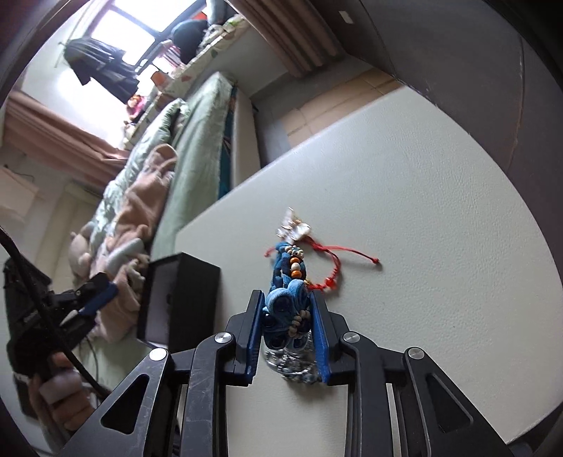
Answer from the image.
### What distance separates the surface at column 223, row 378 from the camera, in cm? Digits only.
6.3

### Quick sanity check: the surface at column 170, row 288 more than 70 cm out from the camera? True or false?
False.

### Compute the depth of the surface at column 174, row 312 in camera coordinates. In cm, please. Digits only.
19.6

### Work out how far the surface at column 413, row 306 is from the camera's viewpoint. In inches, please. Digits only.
4.9

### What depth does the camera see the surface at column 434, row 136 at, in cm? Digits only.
15.0

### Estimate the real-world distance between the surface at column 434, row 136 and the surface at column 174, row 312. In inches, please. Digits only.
12.3

